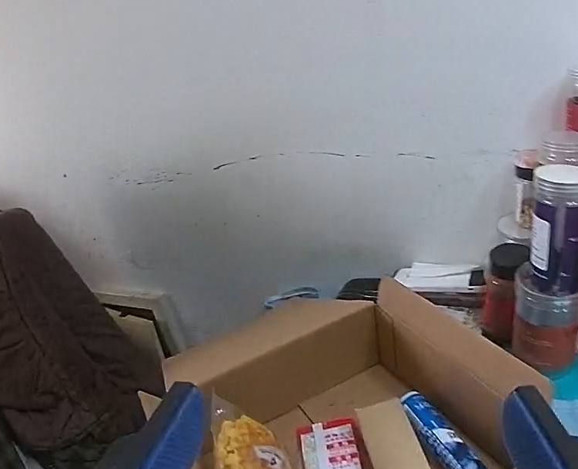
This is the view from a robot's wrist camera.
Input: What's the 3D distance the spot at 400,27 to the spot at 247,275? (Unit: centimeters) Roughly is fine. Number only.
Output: 50
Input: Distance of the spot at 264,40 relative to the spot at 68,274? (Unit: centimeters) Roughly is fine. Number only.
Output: 58
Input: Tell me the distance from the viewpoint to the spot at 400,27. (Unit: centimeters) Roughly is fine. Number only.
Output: 55
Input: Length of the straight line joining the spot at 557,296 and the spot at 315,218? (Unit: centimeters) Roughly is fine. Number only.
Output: 41
